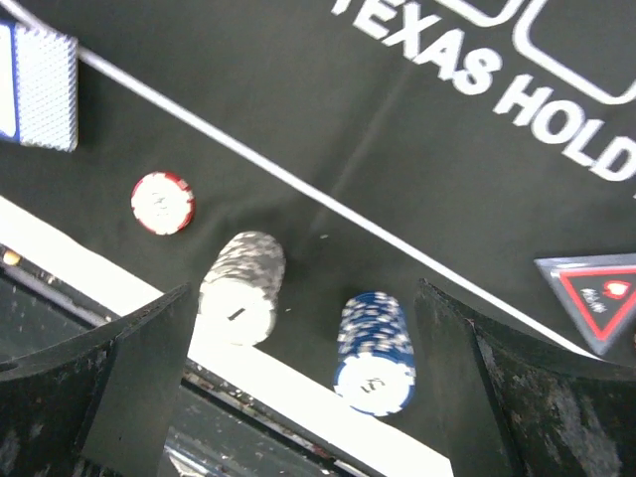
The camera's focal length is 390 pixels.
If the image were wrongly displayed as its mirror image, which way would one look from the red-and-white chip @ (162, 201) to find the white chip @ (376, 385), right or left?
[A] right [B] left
[B] left
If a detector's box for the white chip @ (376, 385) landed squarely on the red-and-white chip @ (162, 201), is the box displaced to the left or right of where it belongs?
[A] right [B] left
[B] left
